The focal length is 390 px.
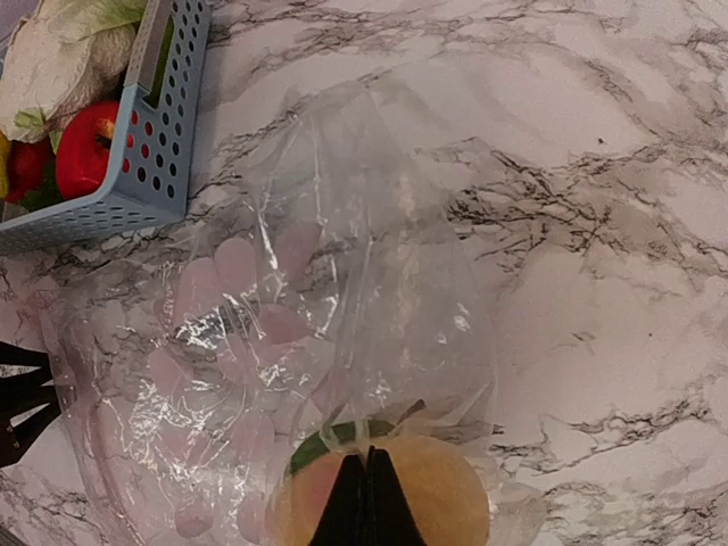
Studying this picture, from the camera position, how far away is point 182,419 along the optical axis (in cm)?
22.7

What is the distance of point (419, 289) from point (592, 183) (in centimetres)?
12.2

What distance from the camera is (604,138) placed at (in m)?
0.20

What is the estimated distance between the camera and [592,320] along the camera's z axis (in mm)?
188

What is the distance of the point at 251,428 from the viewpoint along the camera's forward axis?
0.712 ft

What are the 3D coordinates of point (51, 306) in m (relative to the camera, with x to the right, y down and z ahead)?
(-0.261, 0.031, 0.266)

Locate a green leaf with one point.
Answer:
(323,444)

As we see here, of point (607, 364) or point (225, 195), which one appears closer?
point (607, 364)

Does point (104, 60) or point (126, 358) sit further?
point (126, 358)

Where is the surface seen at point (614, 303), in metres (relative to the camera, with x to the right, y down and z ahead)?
(0.145, 0.019, 0.186)

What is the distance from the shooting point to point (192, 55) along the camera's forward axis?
243mm

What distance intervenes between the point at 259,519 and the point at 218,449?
0.05 metres

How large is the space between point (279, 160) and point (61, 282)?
8.50 inches

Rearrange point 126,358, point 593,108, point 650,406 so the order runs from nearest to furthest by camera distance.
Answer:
point 650,406 → point 593,108 → point 126,358

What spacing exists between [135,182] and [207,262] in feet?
0.23

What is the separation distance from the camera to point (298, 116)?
0.24 meters

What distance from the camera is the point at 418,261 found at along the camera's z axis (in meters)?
0.21

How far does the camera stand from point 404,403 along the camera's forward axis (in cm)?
20.2
